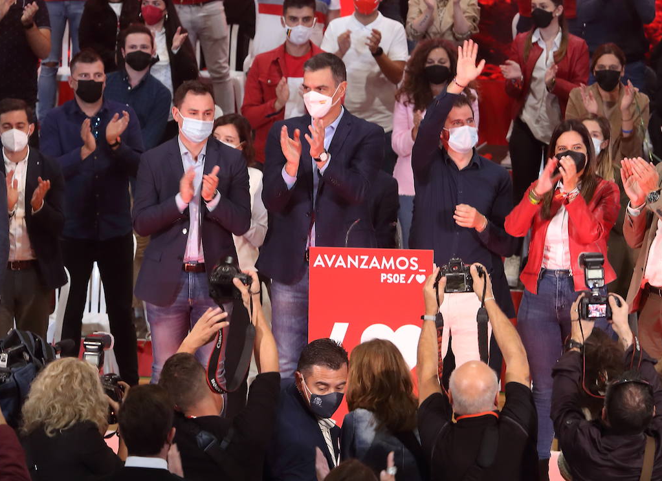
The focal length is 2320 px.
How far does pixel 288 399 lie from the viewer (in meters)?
7.48

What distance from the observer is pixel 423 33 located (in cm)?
1525

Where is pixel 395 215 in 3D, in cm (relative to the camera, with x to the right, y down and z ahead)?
(31, -12, 1111)

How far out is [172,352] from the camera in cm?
1021

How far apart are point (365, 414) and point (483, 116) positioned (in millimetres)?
8707

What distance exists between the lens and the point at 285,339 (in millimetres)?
10099

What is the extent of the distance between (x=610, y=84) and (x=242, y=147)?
8.16 ft

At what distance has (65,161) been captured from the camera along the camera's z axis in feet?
40.6

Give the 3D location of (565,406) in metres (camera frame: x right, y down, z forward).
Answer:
(0.74, 0.53, 7.33)

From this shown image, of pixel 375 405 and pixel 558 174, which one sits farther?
pixel 558 174

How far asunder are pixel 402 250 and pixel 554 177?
950mm

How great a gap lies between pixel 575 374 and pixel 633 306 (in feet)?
10.6

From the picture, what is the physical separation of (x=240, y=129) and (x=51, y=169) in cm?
105

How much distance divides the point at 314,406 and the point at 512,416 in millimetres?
779

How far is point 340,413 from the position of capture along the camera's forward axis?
30.9 ft

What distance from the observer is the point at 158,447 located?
6.64 m

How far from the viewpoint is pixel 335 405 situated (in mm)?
7475

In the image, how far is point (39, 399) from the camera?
755 centimetres

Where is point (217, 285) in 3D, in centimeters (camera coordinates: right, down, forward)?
(-41, 16, 845)

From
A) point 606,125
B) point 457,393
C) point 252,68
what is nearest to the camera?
point 457,393

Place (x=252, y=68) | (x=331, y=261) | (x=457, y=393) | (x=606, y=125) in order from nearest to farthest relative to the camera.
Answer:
(x=457, y=393), (x=331, y=261), (x=606, y=125), (x=252, y=68)

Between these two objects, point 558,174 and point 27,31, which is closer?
point 558,174

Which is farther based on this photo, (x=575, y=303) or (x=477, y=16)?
(x=477, y=16)
